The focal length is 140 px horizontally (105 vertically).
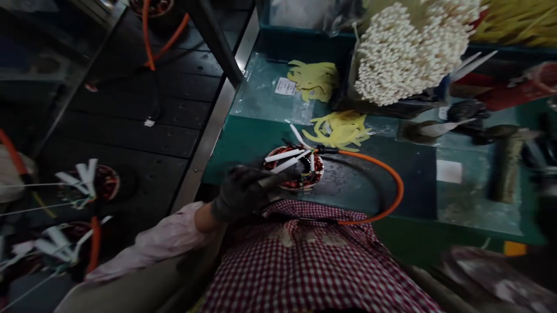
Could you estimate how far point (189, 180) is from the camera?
32.7cm

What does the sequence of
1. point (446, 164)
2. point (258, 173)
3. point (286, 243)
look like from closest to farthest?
1. point (258, 173)
2. point (286, 243)
3. point (446, 164)

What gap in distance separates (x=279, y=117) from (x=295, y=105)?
62 mm

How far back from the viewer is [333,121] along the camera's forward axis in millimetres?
322

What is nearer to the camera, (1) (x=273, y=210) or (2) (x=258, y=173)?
(2) (x=258, y=173)

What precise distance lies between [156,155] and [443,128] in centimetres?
62.9

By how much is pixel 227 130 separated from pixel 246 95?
127 mm

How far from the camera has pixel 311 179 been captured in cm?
25.2

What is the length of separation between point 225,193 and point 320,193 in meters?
0.202

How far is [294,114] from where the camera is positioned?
33.2cm

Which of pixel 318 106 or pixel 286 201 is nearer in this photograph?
pixel 318 106

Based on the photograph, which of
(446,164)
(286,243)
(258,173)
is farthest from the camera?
(446,164)

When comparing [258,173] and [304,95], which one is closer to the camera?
[258,173]

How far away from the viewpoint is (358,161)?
311mm

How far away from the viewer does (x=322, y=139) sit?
0.318 m

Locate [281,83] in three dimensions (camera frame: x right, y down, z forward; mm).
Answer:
(13, -250, 350)

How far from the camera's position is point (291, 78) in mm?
349

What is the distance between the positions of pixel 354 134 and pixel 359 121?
4.6 cm

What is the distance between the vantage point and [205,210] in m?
0.243

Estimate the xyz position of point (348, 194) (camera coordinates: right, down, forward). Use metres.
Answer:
(0.160, 0.109, 0.301)

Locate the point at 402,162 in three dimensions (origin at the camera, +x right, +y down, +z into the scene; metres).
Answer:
(0.284, 0.016, 0.307)

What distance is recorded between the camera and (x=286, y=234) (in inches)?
9.74

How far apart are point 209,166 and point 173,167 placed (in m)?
0.096
